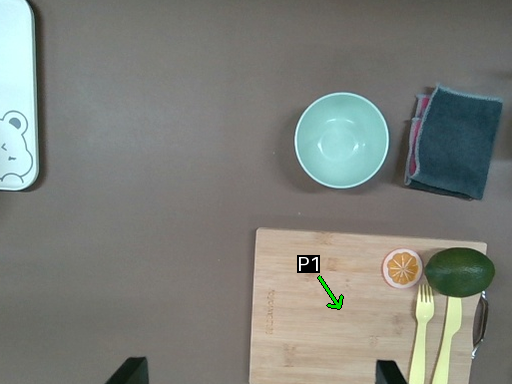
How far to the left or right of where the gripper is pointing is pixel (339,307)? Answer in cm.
right: 8.4 cm
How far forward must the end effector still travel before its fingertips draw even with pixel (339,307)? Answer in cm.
approximately 38.6 cm
